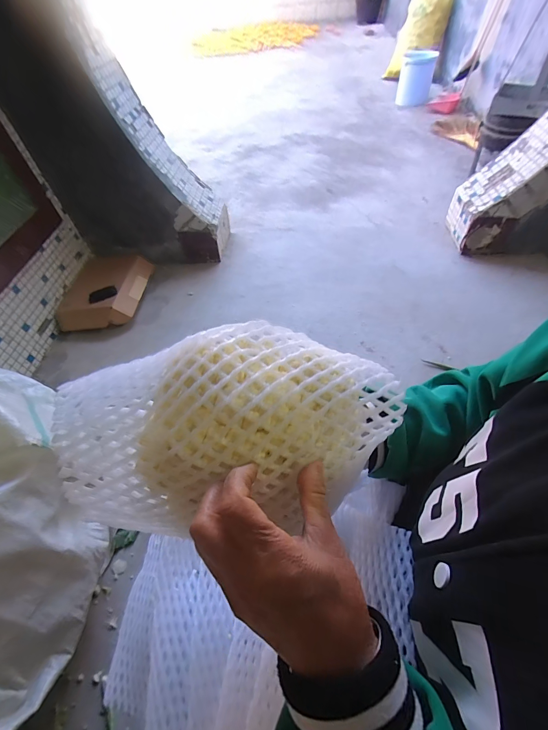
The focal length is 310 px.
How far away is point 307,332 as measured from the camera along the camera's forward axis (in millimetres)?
1154

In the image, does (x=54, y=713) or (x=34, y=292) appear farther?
(x=34, y=292)

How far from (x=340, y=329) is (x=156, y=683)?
103.3 cm

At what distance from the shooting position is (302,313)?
1.25 meters

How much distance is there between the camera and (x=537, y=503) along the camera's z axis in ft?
0.57

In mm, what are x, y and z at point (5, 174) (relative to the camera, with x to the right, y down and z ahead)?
(-889, -631, 1037)

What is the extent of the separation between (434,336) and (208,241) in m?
1.08

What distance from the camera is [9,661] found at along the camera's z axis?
0.47 meters

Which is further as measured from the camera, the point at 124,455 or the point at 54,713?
the point at 54,713

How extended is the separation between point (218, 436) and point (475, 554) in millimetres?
181

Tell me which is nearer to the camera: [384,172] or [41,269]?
[41,269]

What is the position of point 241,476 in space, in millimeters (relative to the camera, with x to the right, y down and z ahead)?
(-20, 68, 190)

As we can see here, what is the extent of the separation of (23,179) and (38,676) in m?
1.39

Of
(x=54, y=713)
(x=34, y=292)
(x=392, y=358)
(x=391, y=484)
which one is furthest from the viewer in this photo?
(x=34, y=292)

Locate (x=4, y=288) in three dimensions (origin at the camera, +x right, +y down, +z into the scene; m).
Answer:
(-0.932, -0.264, 1.080)

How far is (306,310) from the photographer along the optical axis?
127.7cm

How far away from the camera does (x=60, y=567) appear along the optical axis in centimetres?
53.8

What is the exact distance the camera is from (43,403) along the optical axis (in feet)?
2.33

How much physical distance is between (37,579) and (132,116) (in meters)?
1.46

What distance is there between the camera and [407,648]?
0.901ft

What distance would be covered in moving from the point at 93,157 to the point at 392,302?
130.4 centimetres

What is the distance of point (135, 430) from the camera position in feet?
0.76

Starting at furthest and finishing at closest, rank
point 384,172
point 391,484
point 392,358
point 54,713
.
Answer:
point 384,172 → point 392,358 → point 54,713 → point 391,484
